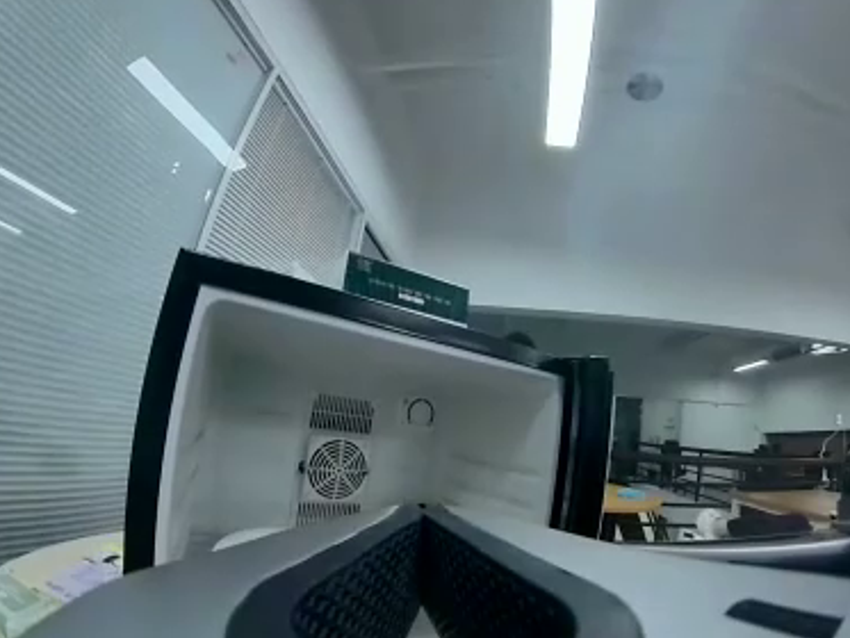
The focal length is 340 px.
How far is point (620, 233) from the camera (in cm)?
259.4
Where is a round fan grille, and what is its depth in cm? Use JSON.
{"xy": [338, 463], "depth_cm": 43.9}
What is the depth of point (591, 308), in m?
2.580
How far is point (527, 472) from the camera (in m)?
0.388
